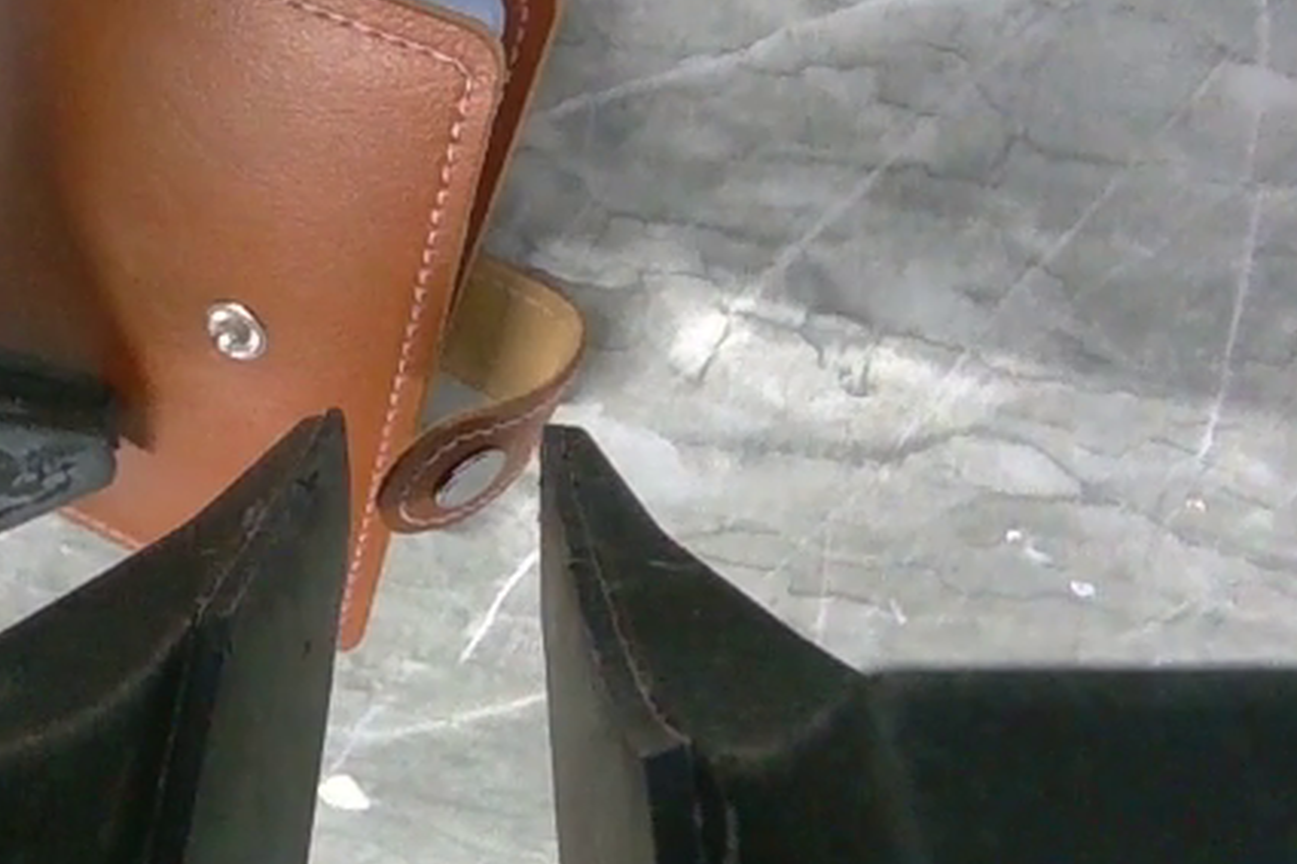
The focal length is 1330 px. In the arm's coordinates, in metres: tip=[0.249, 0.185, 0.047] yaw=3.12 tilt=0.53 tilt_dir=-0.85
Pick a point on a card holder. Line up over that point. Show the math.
Card holder: at (251, 41)
Going straight down, the gripper lands at: (541, 306)
Gap right in the image ≈ -0.024 m
Gap up in the image ≈ 0.042 m
Image right, in the arm's axes = (cos(yaw), sin(yaw)) = (cos(3.12), sin(3.12)) = (-1.000, 0.022)
Image up, in the arm's axes = (-sin(yaw), cos(yaw)) = (-0.022, -1.000)
Move = gap right × image right + gap up × image up = -0.024 × (-1.000, 0.022) + 0.042 × (-0.022, -1.000) = (0.023, -0.043) m
New position = tip + move = (0.249, 0.185) + (0.023, -0.043) = (0.272, 0.142) m
Distance to move = √(0.023² + (-0.043)²) = 0.049 m
Lined up already (within 0.02 m)? 0.049 ≥ 0.02, so no
